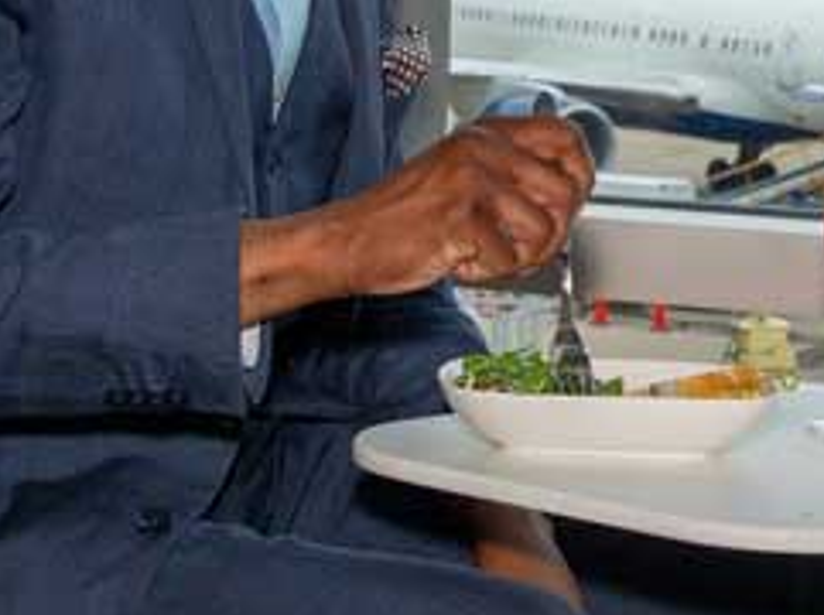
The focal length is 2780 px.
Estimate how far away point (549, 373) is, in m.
1.83
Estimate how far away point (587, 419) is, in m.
1.79
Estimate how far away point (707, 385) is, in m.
1.87
